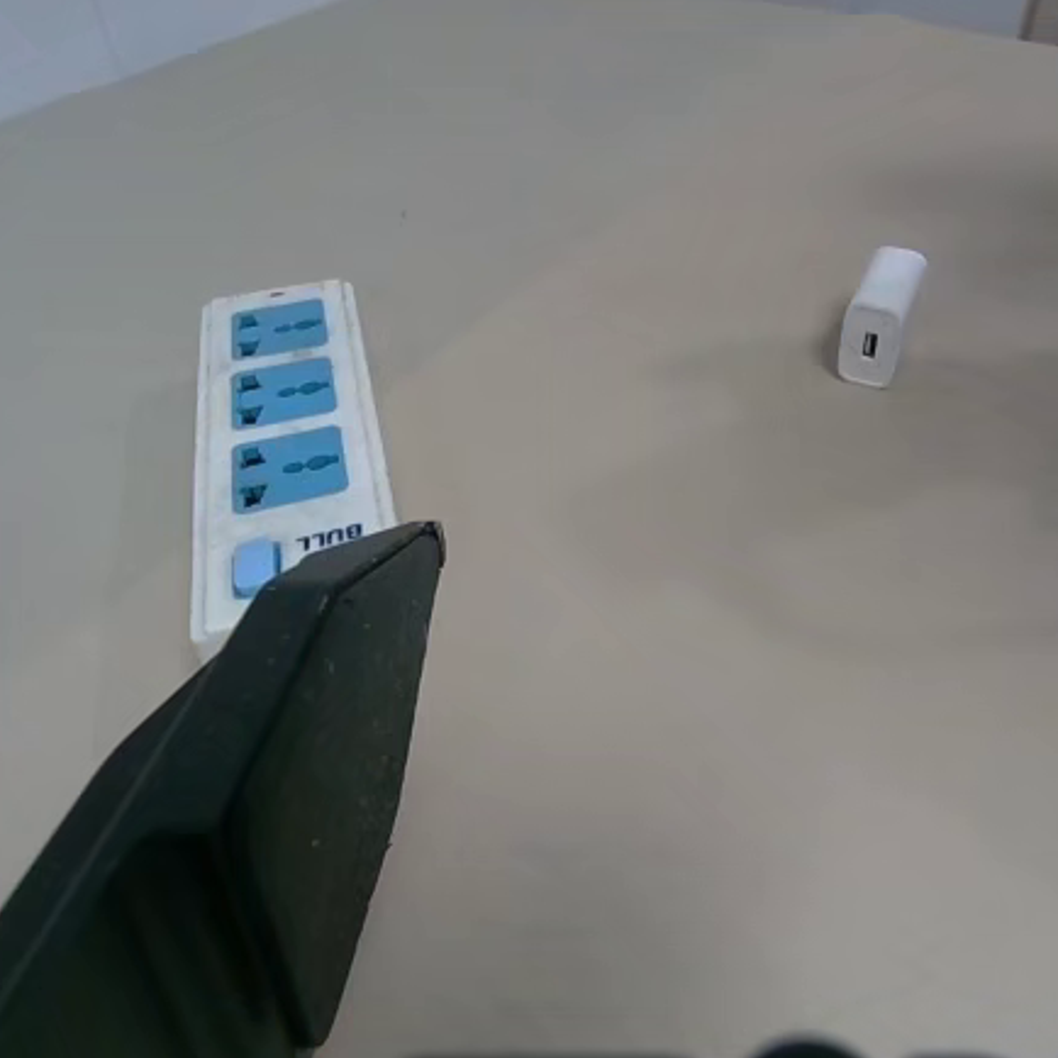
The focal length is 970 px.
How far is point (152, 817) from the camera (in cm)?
5.8
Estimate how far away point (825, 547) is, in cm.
30.0
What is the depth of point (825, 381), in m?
0.365
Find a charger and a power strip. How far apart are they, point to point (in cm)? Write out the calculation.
Charger: at (881, 320), depth ≈ 34.5 cm
Power strip: at (293, 452), depth ≈ 28.1 cm
Offset in the image plane ≈ 19.3 cm
Depth offset = 34.5 - 28.1 = 6.4 cm
Distance = sqrt(offset in the image plane^2 + depth offset^2) = sqrt(19.3^2 + 6.4^2) = 20.3 cm
